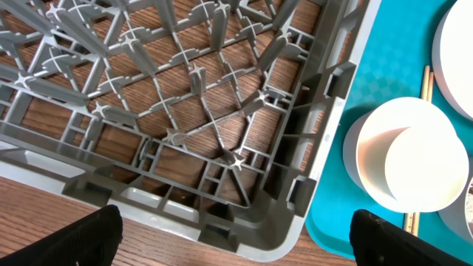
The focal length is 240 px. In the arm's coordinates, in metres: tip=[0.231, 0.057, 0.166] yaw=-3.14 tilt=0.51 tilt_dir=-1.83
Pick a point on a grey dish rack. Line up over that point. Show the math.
Grey dish rack: at (185, 111)
Spot straight below the gripper: (213, 169)
Offset right in the image ≈ -0.032 m
Offset up in the image ≈ 0.064 m
Image right, in the arm's axes = (cos(yaw), sin(yaw)) = (cos(-3.14), sin(-3.14)) = (-1.000, -0.002)
Image up, in the arm's axes = (-sin(yaw), cos(yaw)) = (0.002, -1.000)
Move = offset right × image right + offset up × image up = -0.032 × (-1.000, -0.002) + 0.064 × (0.002, -1.000) = (0.032, -0.064) m
Target = tip + move = (0.231, 0.057) + (0.032, -0.064) = (0.263, -0.007) m
Length of the move = √(0.032² + (-0.064)²) = 0.072 m
Lined up before the move (within 0.02 m)? 0.072 ≥ 0.02, so no
